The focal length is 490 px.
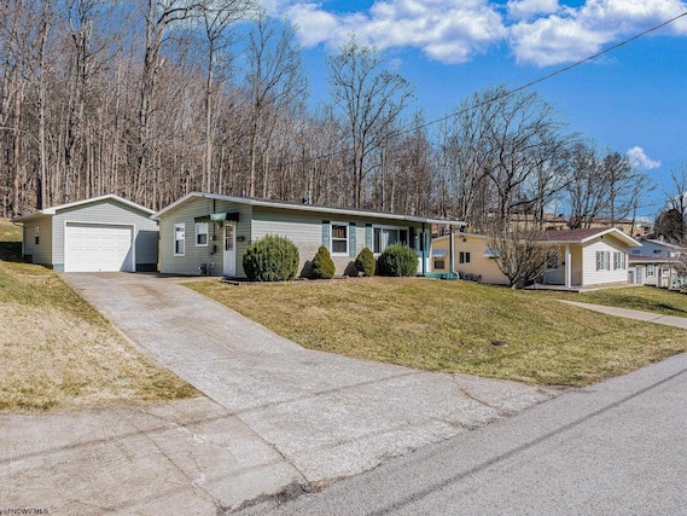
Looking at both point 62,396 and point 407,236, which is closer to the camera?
point 62,396

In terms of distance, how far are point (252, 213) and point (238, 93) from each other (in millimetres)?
21902

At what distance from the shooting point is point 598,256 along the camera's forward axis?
2973cm

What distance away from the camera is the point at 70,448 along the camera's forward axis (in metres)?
4.08

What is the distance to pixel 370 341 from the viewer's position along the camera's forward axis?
34.3 ft

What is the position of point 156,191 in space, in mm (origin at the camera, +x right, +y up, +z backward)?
(-12373, 4400, -33021)

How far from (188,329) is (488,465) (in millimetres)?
7098

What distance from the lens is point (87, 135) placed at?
32.4 meters

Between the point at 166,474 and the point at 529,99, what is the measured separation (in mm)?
42398

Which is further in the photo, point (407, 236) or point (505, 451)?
point (407, 236)

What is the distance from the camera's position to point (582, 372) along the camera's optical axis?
27.8 ft

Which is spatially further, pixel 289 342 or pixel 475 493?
pixel 289 342

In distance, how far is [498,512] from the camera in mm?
3242

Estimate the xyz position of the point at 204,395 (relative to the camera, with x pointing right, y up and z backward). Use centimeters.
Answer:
(-163, -162, -586)

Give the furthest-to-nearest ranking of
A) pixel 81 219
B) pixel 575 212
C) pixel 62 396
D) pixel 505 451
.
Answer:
pixel 575 212 → pixel 81 219 → pixel 62 396 → pixel 505 451

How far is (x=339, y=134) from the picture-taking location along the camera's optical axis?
40051 millimetres

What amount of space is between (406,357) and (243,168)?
3099 centimetres

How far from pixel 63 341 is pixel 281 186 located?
110 feet

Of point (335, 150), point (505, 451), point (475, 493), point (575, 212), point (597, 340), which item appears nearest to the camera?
point (475, 493)

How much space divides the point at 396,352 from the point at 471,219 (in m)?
34.1

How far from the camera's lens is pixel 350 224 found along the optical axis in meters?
20.4

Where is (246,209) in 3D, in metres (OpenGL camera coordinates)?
(-3.38, 1.70, -17.41)

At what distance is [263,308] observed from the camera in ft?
40.7
